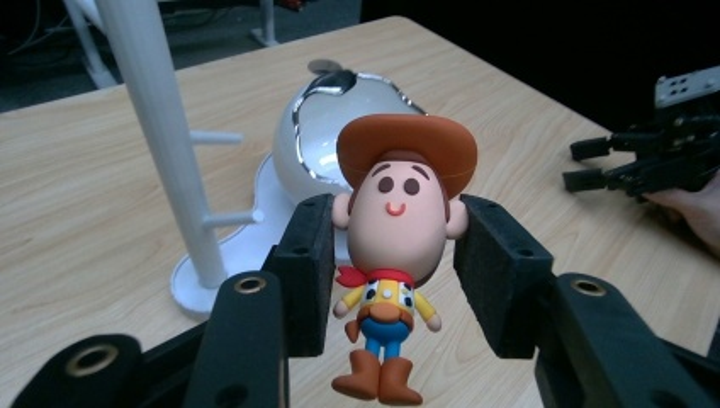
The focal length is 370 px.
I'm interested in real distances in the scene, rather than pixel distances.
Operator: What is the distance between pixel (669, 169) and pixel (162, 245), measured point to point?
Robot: 46.2 centimeters
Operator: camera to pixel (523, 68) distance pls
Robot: 90.4 centimeters
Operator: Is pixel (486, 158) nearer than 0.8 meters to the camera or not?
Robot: yes
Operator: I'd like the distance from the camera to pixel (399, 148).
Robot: 10.5 centimeters
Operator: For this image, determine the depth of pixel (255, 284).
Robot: 7.0 centimeters
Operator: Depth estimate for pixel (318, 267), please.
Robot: 7.5 centimeters
